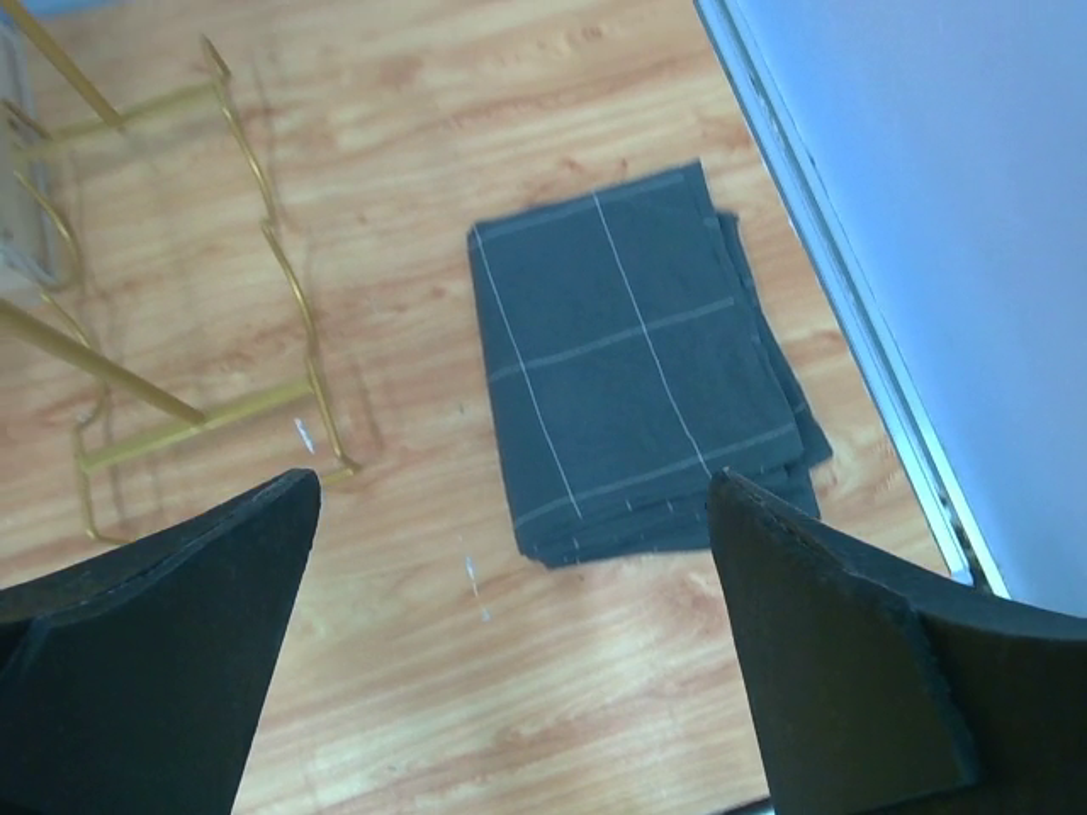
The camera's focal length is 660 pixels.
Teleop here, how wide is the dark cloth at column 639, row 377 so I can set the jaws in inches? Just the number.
7.6
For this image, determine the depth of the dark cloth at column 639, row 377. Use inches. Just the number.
17.0
